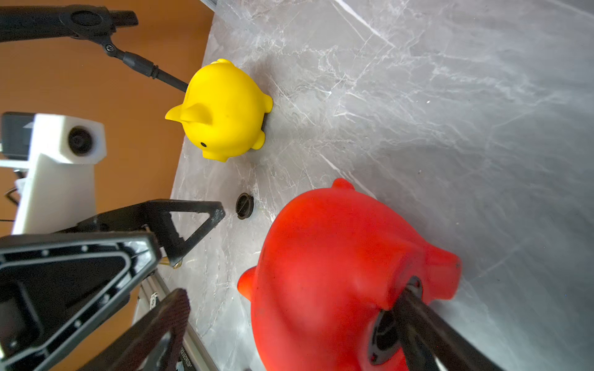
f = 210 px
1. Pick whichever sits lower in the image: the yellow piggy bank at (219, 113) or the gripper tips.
the gripper tips
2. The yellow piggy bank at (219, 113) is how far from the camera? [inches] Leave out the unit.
9.4
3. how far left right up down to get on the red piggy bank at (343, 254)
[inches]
0.9 right and 0.7 up
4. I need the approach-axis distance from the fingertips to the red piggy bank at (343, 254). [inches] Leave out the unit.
0.3
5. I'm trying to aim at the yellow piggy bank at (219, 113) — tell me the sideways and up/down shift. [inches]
3.3 left and 1.8 up
